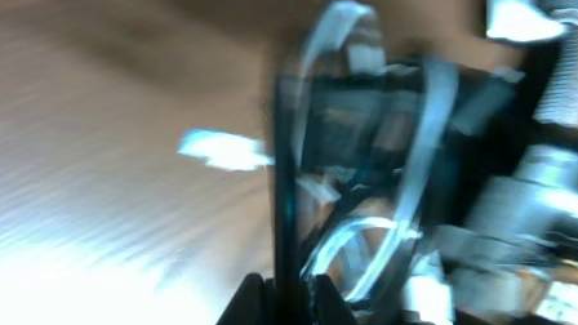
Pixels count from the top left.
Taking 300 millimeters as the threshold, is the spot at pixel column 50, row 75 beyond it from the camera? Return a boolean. False
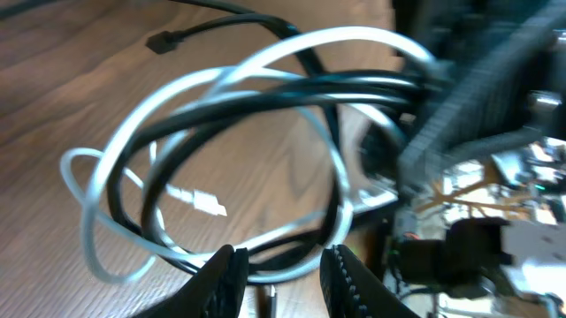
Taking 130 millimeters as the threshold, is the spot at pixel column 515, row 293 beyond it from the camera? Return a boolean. True
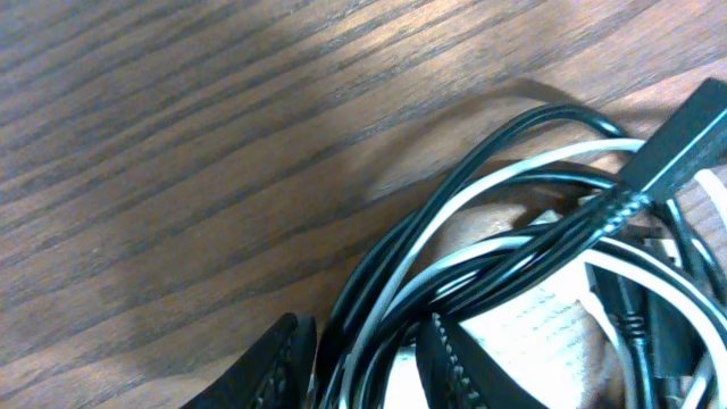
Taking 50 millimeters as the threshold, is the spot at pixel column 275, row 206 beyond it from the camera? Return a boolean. True
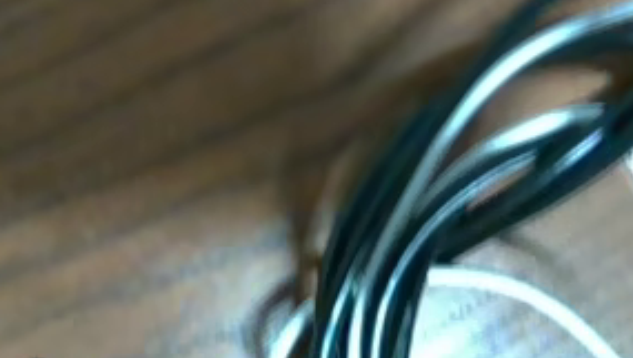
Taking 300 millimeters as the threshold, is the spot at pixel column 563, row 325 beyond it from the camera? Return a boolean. False
